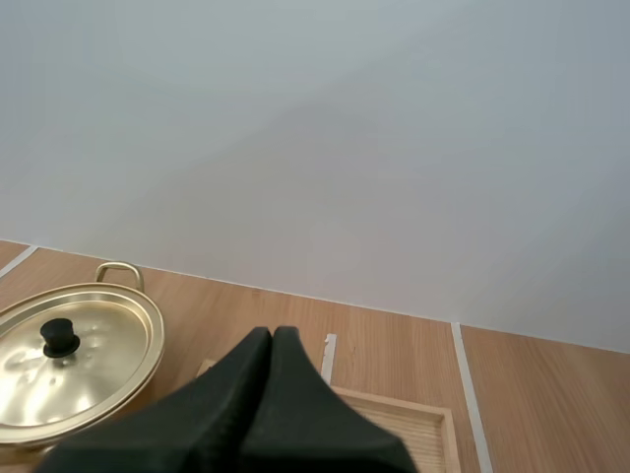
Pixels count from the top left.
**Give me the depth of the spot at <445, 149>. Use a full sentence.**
The distance between the lens and the spot at <445, 149> is 39.2 centimeters.

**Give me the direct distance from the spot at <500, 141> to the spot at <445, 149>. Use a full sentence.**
Measured point to point, the spot at <500, 141> and the spot at <445, 149> are 5.3 centimeters apart.

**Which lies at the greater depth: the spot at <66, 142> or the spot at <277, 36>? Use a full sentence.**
Out of the spot at <66, 142> and the spot at <277, 36>, the one further from the camera is the spot at <66, 142>.

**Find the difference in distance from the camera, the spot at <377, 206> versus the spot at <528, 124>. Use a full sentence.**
In this image, the spot at <377, 206> is behind the spot at <528, 124> by roughly 7.5 centimeters.

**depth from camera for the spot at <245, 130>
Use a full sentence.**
The spot at <245, 130> has a depth from the camera of 41.1 centimeters.

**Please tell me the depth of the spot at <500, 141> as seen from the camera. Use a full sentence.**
The distance between the lens and the spot at <500, 141> is 37.9 centimeters.

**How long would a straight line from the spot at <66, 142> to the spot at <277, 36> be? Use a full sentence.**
The vector from the spot at <66, 142> to the spot at <277, 36> has a length of 29.0 centimeters.

